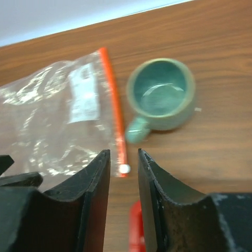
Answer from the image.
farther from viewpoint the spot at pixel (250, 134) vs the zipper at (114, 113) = zipper at (114, 113)
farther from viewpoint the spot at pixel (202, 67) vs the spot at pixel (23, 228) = spot at pixel (202, 67)
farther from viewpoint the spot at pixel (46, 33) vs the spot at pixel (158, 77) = spot at pixel (46, 33)
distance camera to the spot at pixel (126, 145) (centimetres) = 38.1
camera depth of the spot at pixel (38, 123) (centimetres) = 43.8
